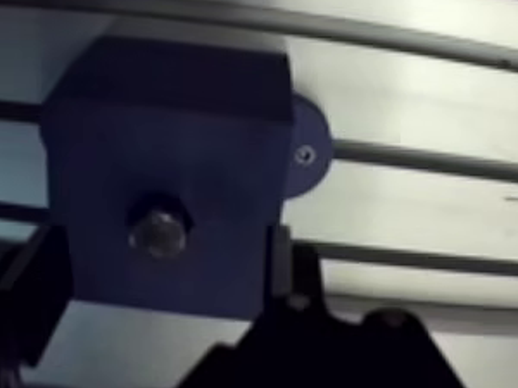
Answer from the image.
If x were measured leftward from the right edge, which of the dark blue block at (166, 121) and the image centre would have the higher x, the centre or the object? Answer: The object.
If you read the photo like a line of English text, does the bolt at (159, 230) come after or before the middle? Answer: Before.
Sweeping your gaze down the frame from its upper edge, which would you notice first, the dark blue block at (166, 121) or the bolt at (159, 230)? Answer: The dark blue block.
